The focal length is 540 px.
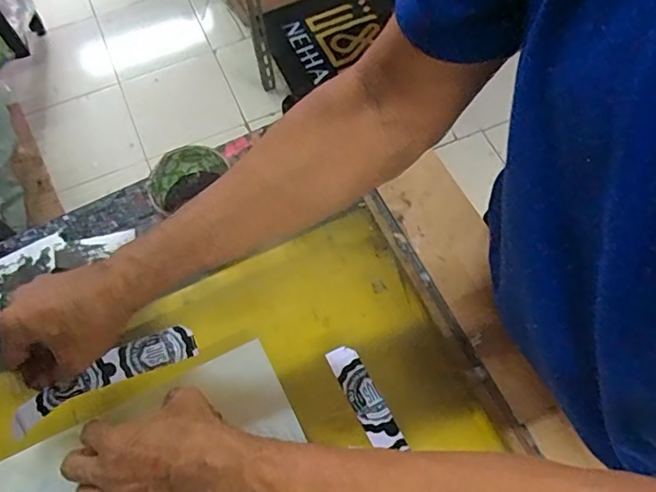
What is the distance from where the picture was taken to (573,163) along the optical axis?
0.272m

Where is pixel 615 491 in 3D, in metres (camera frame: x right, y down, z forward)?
(0.132, 0.113, 0.254)

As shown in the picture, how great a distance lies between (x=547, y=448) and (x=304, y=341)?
0.755 feet

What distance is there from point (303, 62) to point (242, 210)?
51.42 inches

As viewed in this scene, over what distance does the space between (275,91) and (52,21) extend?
706mm

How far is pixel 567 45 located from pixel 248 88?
1.346 meters

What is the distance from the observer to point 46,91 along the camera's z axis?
1.562m

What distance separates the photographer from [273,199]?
391 mm

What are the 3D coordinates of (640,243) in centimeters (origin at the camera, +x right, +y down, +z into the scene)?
(13.5, -0.1, 24.0)

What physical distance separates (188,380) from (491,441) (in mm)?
276

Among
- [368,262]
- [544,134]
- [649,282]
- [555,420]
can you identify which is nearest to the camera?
[649,282]

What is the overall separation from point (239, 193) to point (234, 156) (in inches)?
7.34

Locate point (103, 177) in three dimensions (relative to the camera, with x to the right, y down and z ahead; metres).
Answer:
(-0.609, -0.186, 1.455)

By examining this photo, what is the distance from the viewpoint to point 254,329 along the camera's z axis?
54.4cm

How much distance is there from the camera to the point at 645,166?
0.224 meters

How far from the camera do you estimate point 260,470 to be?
0.332m

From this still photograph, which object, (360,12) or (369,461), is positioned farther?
(360,12)

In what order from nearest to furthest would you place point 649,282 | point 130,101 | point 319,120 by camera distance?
1. point 649,282
2. point 319,120
3. point 130,101

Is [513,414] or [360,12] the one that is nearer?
[513,414]

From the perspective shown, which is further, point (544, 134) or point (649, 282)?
point (544, 134)

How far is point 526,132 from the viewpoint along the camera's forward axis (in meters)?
0.312

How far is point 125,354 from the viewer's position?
0.479 m

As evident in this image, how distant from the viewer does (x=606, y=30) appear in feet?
0.738
